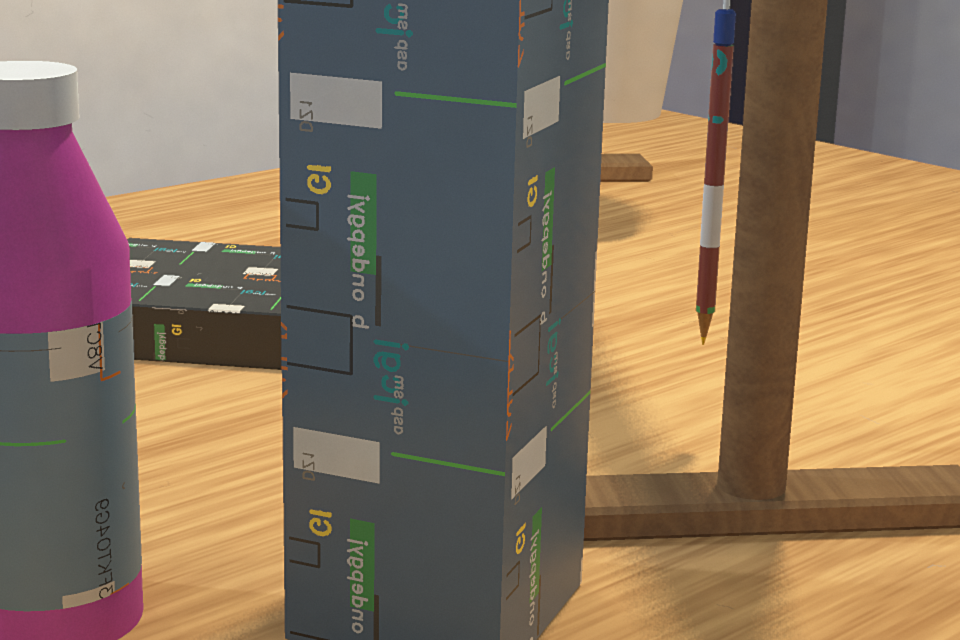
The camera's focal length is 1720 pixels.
Relative to the camera, is the pen at <715, 167> farther off than the point at <69, 565>?
=> Yes
please estimate depth for the point at <328, 15>
(Unit: cm)
=> 43.4 centimetres
Relative to the camera, is the point at <958, 27> nearer than the point at <234, 528>?
=> No
Distance of the point at <462, 253> from camera < 84 centimetres?
=> Yes
